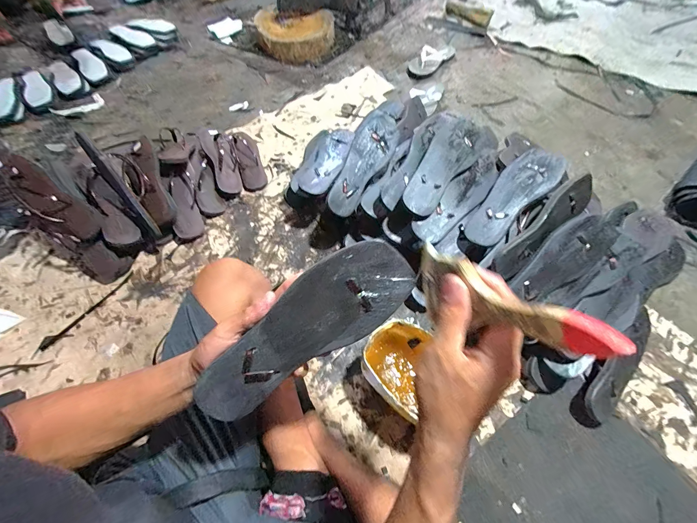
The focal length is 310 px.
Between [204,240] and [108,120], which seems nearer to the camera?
[204,240]

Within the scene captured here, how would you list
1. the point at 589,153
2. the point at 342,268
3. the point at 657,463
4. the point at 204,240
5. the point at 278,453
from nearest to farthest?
the point at 342,268, the point at 278,453, the point at 657,463, the point at 204,240, the point at 589,153

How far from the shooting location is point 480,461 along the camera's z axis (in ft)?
1.744

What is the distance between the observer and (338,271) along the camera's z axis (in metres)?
0.302

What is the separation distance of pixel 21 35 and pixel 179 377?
6.934 ft

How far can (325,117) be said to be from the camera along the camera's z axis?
1025 mm

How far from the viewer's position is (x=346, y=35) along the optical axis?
1.345 metres

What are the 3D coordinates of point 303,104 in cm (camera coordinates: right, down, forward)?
(-15.7, -54.5, 106.1)

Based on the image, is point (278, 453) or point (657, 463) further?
point (657, 463)

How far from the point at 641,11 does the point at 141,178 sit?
78.32 inches

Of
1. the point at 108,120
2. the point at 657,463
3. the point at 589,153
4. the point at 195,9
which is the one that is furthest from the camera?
the point at 195,9

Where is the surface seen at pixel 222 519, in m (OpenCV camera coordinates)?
(-0.153, 0.315, 0.373)

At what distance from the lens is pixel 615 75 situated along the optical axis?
3.624ft

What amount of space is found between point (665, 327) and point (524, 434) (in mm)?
393

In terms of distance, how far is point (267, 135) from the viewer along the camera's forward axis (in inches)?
38.73

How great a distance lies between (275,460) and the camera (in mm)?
451

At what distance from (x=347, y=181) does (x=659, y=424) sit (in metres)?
0.727

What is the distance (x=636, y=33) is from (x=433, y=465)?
1.789 metres

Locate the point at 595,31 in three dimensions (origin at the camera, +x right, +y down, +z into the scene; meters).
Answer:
(0.991, -0.925, 1.227)

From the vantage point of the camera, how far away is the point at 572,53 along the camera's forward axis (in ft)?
3.880

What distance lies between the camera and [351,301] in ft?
1.020

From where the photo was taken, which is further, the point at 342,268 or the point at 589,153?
the point at 589,153

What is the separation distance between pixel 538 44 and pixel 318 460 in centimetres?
162.4
